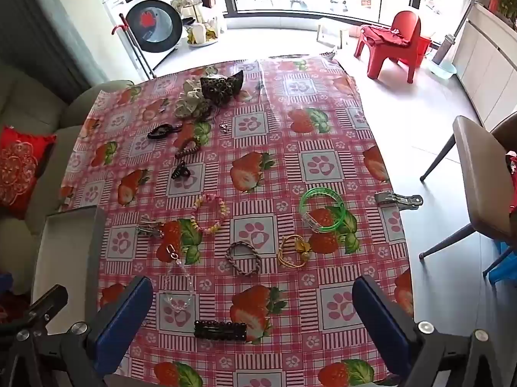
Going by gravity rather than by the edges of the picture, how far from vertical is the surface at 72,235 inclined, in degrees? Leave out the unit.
89

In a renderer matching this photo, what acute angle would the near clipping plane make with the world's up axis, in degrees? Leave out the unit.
60

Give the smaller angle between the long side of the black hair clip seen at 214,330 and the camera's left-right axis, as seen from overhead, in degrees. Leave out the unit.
1

